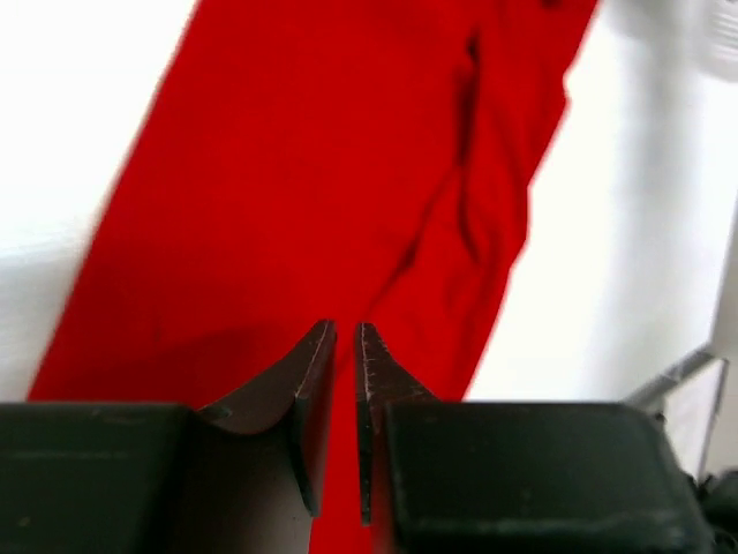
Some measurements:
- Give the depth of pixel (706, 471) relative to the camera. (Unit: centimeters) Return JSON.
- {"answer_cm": 71.0}
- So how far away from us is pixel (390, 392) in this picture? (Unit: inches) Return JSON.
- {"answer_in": 3.4}
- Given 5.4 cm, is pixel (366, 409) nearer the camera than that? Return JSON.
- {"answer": false}
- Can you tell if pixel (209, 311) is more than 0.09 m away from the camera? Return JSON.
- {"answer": true}
